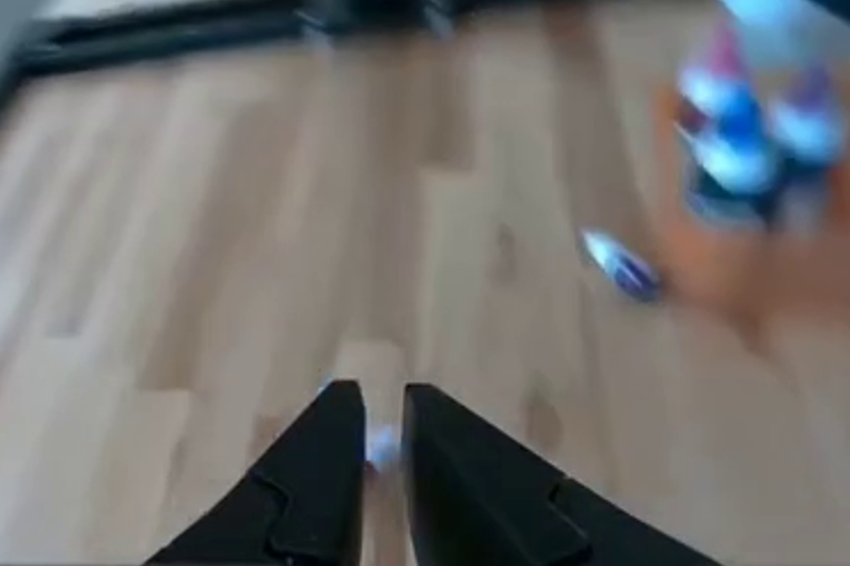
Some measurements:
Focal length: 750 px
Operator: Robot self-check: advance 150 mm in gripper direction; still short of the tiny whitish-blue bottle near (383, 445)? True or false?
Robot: true
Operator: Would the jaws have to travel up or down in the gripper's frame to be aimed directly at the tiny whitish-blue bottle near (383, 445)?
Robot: down
